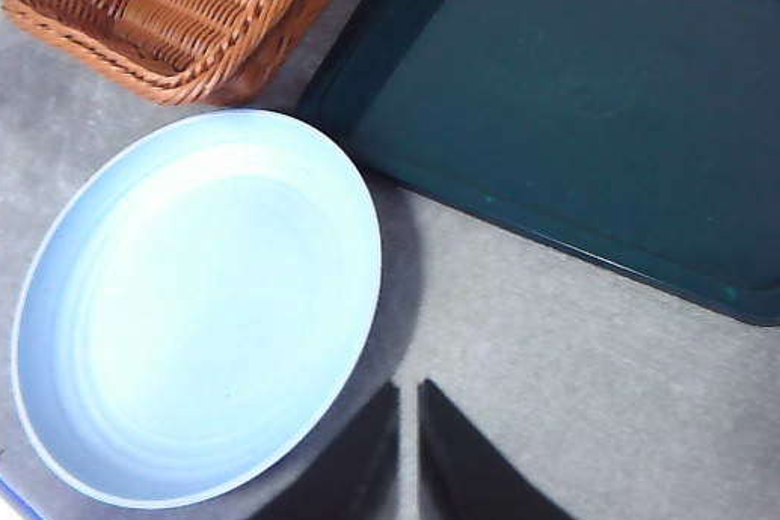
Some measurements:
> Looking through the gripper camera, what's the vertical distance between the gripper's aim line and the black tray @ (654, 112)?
0.014 metres up
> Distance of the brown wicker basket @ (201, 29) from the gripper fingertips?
0.359 metres
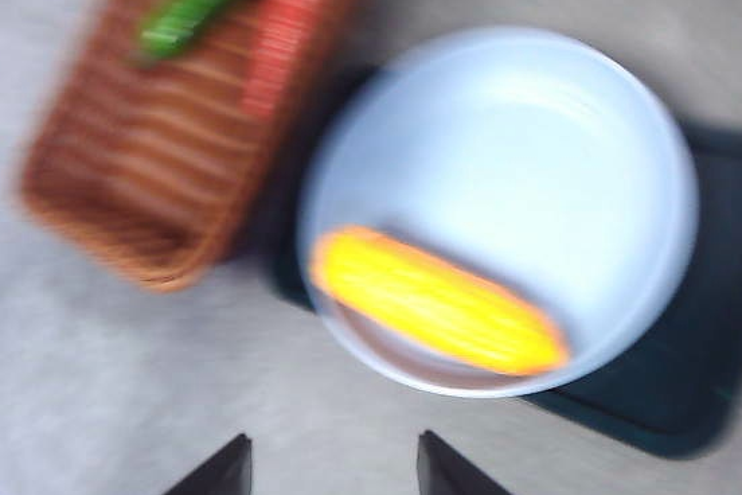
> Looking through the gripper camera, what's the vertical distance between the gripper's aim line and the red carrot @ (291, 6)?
0.108 metres up
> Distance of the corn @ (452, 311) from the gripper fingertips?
0.186 metres
